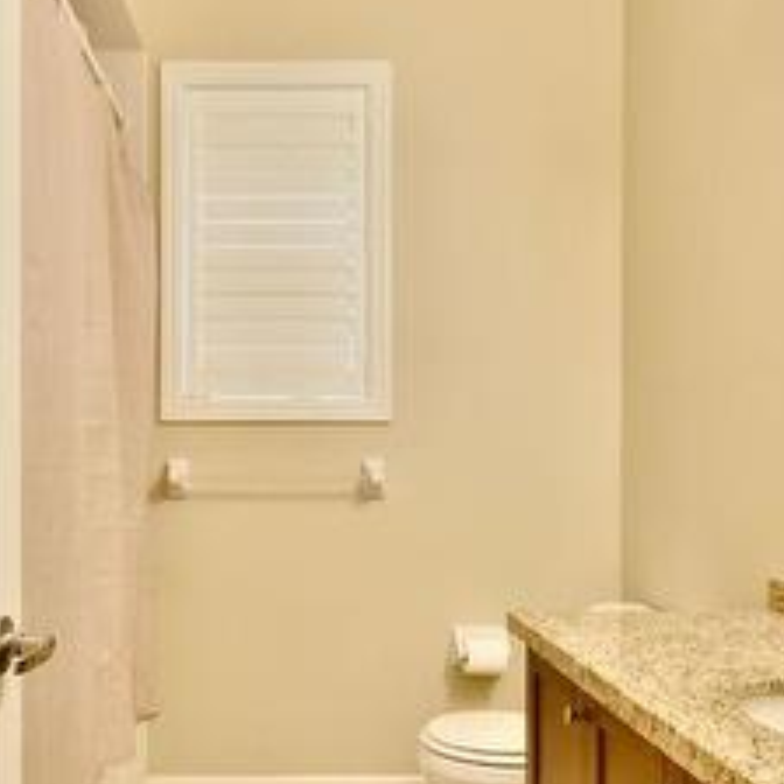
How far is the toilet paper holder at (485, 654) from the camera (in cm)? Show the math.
Opposite edges: (451, 651), (512, 651)
True span ≈ 17.6 cm
Span in the image = 512 - 451 = 61 px
Focal length ≈ 830 px
Depth = focal length · true span / span in the image = 830 · 17.6 / 61 = 239.5 cm
